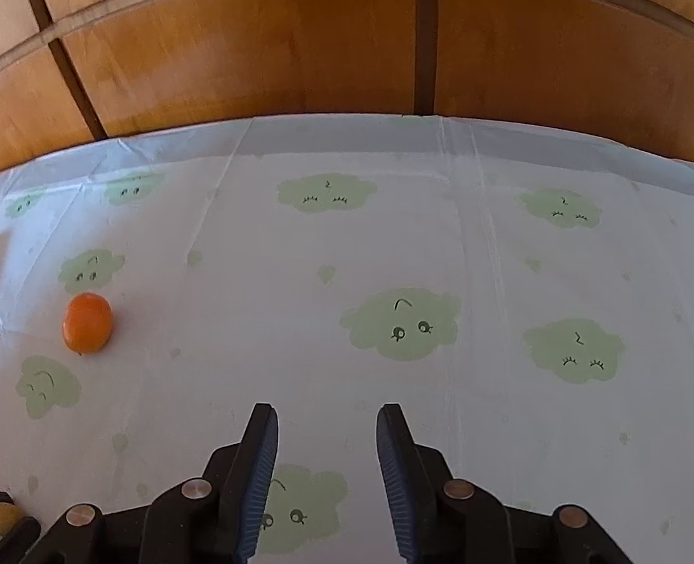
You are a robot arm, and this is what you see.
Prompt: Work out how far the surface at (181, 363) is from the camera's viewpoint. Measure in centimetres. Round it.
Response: 21 centimetres.

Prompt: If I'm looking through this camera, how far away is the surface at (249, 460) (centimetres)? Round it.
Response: 9 centimetres.

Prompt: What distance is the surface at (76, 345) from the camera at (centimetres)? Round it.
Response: 20 centimetres.

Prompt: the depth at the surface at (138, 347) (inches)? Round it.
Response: 9 inches.

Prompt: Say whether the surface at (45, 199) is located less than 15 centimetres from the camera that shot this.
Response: No.

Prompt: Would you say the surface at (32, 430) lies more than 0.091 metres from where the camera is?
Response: Yes.

